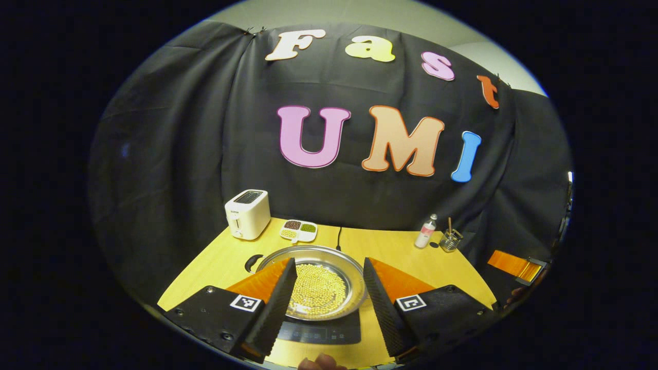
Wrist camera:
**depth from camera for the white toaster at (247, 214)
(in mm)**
Estimated at 503 mm.

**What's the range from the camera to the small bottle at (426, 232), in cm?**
Somewhere near 58.2 cm.

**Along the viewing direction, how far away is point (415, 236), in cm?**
Roughly 72.0 cm.

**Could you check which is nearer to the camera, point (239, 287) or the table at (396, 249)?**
Point (239, 287) is the nearer one.

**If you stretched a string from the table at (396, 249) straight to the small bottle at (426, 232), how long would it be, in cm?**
Roughly 15.3 cm in a straight line.

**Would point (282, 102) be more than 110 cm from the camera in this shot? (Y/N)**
N

